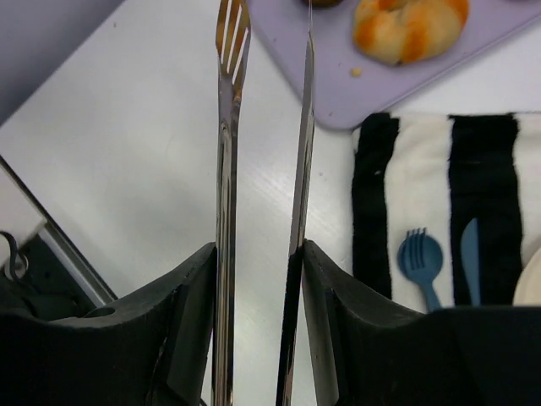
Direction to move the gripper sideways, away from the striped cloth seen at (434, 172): left.
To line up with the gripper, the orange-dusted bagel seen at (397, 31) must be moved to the left in this image.
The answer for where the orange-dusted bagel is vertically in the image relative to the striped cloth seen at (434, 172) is up.
